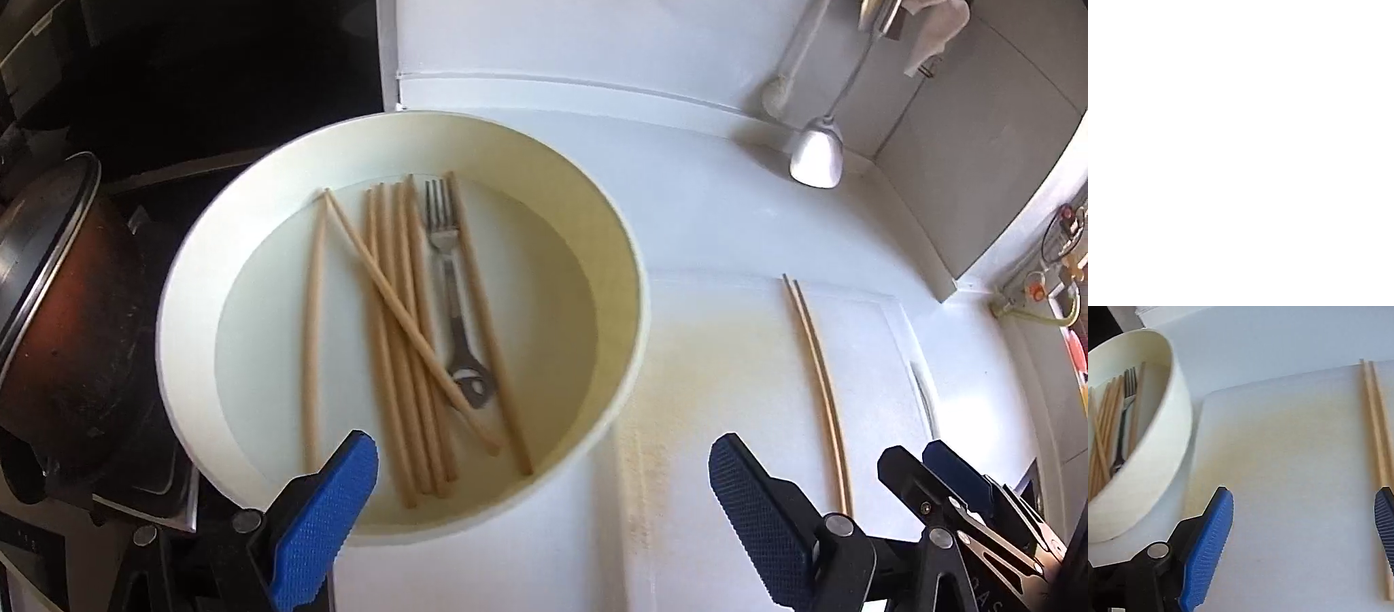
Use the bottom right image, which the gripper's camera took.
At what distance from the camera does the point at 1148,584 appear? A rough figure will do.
Approx. 7 centimeters
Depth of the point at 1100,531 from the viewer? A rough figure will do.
Approx. 26 centimeters
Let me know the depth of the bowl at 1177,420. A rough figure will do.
Approx. 28 centimeters
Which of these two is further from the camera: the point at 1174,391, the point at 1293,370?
The point at 1293,370
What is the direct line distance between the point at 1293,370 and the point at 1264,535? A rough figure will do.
Approx. 19 centimeters
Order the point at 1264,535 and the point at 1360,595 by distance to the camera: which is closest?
The point at 1360,595
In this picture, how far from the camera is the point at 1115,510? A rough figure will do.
Approx. 24 centimeters
